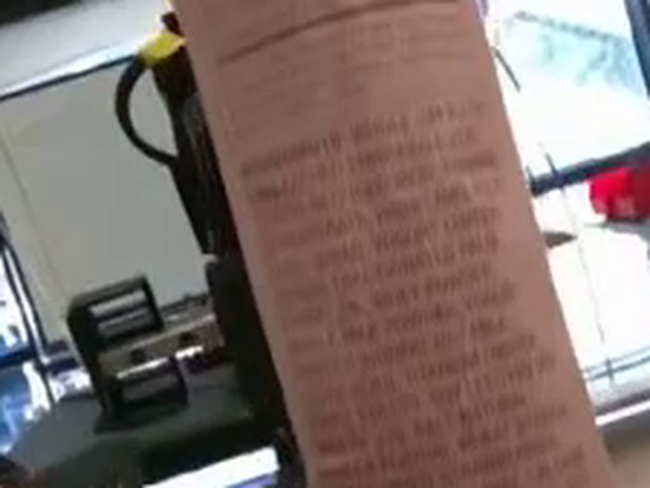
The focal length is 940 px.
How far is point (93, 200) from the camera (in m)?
3.331
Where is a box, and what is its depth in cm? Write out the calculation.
Pixel: (403, 371)
Endpoints: (271, 341), (546, 263)
Apparent size = √((546 - 271)² + (341 - 263)²) = 286 px
Physical size ≈ 4.3 cm
Depth = focal length × physical size / apparent size = 940 × 4.3 / 286 = 14.1 cm
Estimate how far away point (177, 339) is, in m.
0.372
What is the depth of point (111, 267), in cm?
335.4
